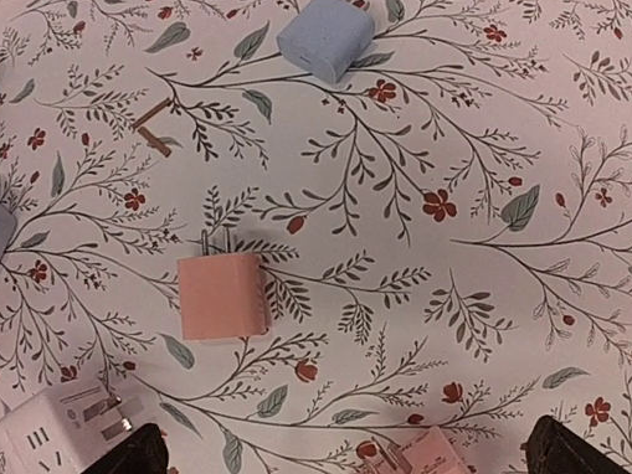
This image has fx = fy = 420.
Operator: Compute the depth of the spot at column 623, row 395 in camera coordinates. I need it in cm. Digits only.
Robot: 20.1
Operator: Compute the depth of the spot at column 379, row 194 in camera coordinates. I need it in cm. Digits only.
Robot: 23.1
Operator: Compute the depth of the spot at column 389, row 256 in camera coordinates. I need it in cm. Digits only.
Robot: 22.6
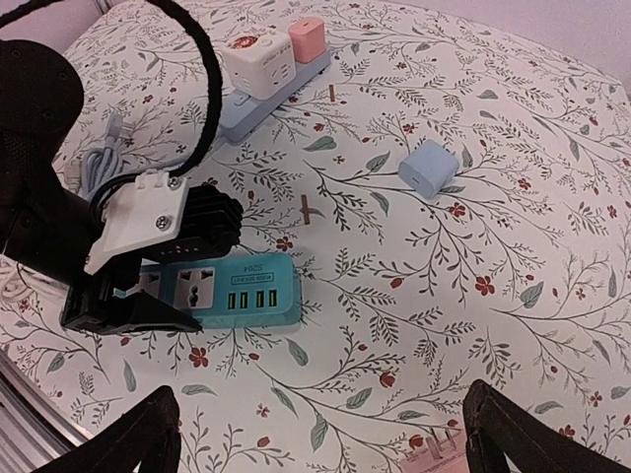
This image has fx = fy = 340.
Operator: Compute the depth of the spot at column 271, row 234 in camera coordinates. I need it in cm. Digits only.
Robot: 29.9
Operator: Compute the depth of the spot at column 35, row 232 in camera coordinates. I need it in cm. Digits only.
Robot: 14.1
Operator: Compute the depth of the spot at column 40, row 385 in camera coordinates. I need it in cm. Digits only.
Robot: 24.4
